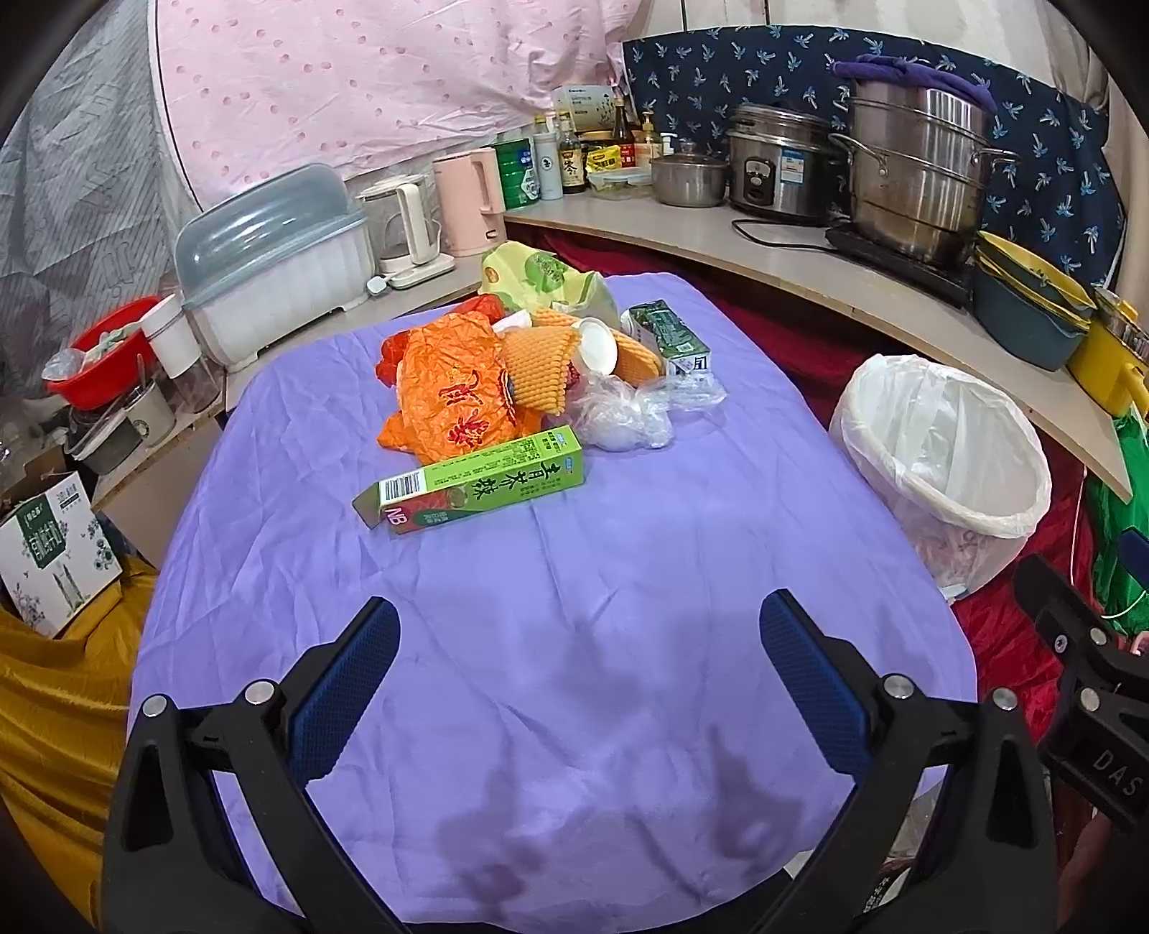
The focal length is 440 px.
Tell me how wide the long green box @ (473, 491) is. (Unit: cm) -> 4.2 cm.
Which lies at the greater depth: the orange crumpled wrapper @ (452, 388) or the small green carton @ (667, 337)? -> The small green carton.
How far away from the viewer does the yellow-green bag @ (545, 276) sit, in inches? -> 18.3 in.
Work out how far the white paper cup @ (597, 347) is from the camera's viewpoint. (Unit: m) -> 0.369 m.
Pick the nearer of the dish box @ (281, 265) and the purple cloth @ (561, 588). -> The purple cloth.
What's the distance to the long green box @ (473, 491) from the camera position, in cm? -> 30.2 cm.
